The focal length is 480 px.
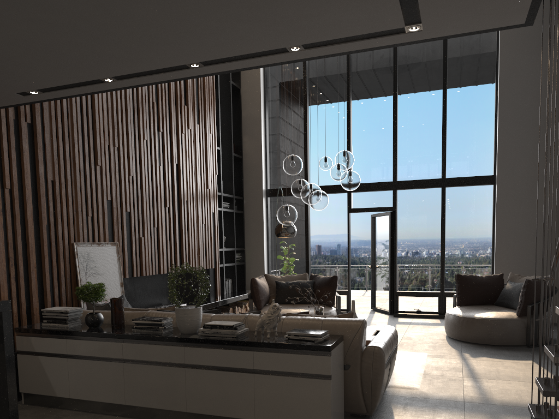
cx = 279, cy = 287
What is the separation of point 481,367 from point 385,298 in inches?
167

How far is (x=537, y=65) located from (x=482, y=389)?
238 inches

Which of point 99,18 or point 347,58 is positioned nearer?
point 99,18

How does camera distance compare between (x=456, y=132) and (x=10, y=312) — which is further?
(x=456, y=132)

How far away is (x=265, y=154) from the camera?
31.7 feet

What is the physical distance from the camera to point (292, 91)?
9.46 metres

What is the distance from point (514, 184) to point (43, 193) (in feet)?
23.4

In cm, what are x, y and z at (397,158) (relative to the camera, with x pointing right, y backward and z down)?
(217, -883, -238)

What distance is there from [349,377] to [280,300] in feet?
13.7

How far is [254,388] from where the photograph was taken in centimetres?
348

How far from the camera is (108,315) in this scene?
4415mm

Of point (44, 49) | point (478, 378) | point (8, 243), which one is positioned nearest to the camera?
point (44, 49)

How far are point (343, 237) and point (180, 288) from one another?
11.1ft

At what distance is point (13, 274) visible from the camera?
451 centimetres

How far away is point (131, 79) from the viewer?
3.59 m

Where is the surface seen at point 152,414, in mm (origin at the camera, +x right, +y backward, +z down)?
(-1020, -3839, 1022)

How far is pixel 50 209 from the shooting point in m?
4.91

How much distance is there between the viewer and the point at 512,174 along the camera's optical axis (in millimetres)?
8015

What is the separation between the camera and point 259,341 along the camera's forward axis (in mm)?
3448

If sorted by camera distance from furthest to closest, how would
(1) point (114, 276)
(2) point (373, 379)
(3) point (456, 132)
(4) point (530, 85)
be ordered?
(3) point (456, 132) → (4) point (530, 85) → (1) point (114, 276) → (2) point (373, 379)

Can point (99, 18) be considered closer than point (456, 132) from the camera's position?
Yes

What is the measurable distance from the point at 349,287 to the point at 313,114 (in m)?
3.45

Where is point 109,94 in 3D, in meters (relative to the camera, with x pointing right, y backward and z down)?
(-2.03, -5.71, -2.30)
